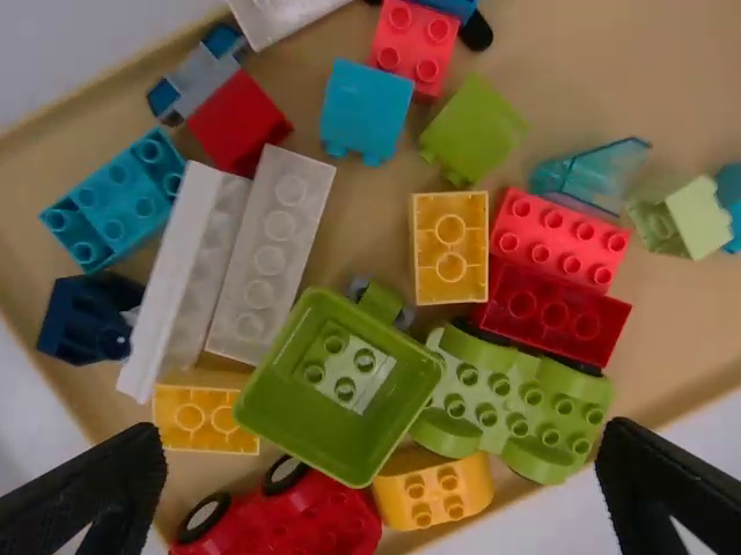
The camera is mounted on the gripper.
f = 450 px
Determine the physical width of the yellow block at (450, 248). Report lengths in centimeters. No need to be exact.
Just about 3 centimeters.
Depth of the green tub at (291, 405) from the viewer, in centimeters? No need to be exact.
The depth is 18 centimeters.
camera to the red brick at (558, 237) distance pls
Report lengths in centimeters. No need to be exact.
About 21 centimeters from the camera.
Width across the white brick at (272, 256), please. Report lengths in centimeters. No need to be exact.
Maybe 3 centimeters.
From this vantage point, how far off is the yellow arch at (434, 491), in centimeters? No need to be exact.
22 centimeters, roughly.
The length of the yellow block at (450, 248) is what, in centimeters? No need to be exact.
Around 5 centimeters, longest side.
